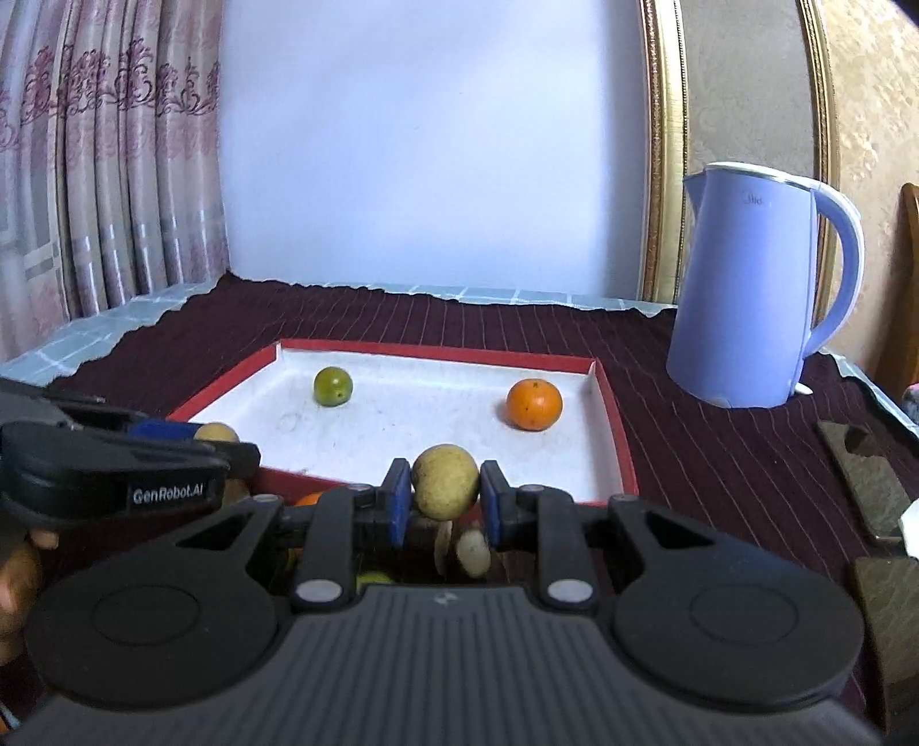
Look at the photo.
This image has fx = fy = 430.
How wide do my fingers need to spread to hold the green lime at 333,387 in cm?
Answer: The green lime at 333,387: about 3.4 cm.
check: width of the orange at 534,402 < 10 cm? True or false?
Answer: True
